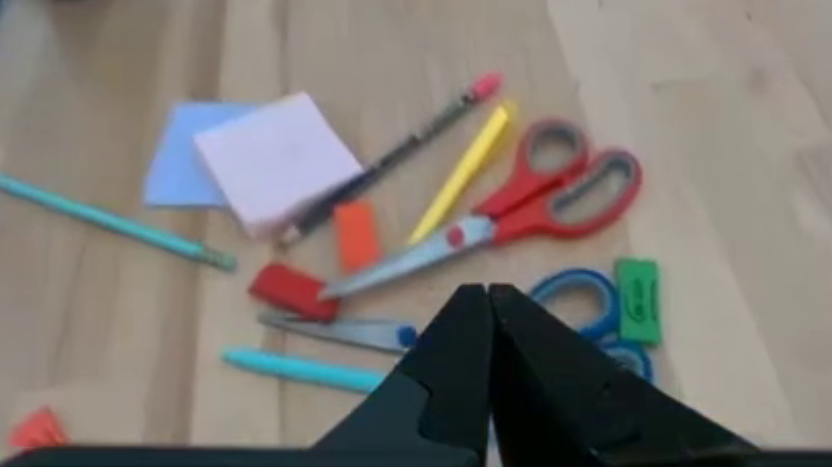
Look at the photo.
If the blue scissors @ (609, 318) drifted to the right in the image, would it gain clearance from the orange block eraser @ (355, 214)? Yes
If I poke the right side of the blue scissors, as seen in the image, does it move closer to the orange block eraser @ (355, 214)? Yes
